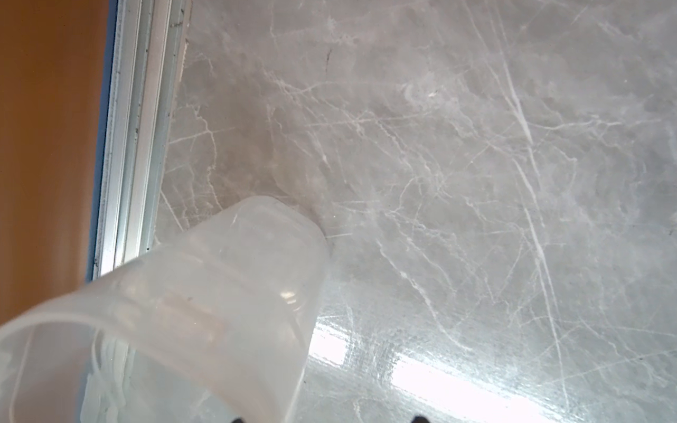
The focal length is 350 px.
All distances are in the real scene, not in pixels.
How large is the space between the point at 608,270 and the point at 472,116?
106 millimetres

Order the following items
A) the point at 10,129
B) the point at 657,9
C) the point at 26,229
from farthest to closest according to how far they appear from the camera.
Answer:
the point at 26,229 > the point at 10,129 > the point at 657,9

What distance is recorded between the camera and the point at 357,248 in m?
0.205

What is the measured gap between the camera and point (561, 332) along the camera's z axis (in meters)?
0.200

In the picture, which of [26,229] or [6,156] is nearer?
[6,156]

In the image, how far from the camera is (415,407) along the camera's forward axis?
0.221 meters

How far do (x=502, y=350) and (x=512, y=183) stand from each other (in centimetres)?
9.3

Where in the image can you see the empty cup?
[163,342]

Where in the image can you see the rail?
[142, 90]

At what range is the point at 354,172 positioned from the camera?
0.197m

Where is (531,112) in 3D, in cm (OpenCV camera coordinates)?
(9.5, -4.5, 18.0)

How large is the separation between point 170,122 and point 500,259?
19.9 centimetres

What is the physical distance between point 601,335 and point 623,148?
96 millimetres

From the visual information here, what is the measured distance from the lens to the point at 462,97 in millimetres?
183

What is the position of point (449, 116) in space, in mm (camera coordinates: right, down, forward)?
(56, -45, 185)

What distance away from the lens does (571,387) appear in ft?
0.674

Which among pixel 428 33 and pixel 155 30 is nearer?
pixel 428 33

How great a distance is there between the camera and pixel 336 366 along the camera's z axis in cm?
22.3

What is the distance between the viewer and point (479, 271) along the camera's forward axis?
19.9cm
